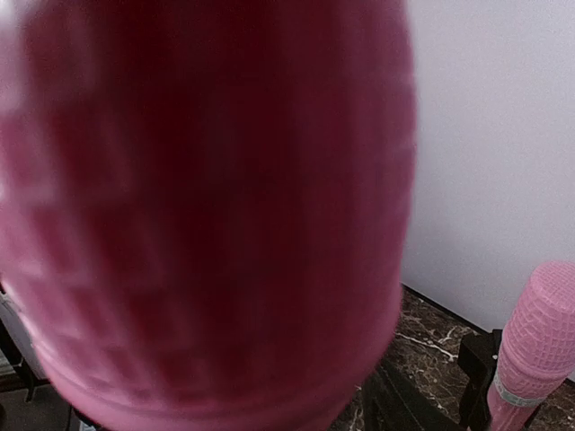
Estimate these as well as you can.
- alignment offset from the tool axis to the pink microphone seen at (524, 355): right by 11 centimetres / down by 1 centimetre
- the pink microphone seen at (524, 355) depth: 9 centimetres
